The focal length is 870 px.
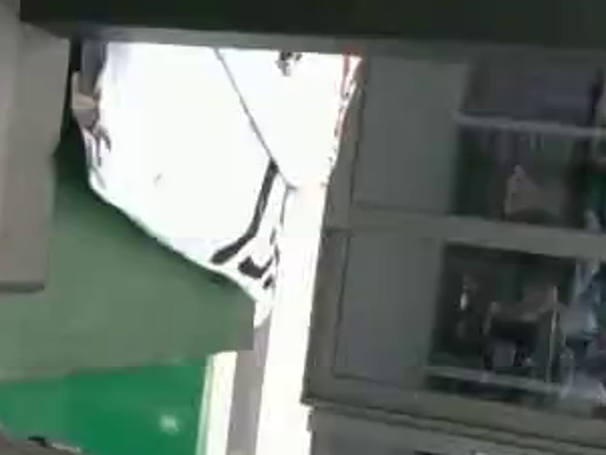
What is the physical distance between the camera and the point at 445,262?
8.308ft

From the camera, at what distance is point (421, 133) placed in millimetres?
2588

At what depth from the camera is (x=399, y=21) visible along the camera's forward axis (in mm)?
380

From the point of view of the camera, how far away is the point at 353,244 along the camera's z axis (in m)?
2.60
